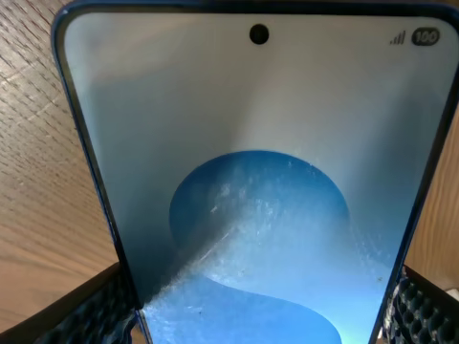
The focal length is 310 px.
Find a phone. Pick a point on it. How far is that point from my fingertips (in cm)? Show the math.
Where the fingertips would meet: at (259, 282), depth ~ 9.5 cm
Phone: at (263, 110), depth ~ 6.3 cm
Ahead = object depth - fingertip depth = 6.3 - 9.5 = -3.2 cm
Right of the fingertips ~ 0.1 cm
Down from the fingertips ~ -4.6 cm
Straight-line distance = sqrt(ahead**2 + right**2 + down**2) = sqrt((-3.2)**2 + 0.1**2 + (-4.6)**2) = 5.6 cm
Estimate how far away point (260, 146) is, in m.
0.067
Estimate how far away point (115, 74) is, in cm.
6.2
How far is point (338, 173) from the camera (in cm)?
6.9
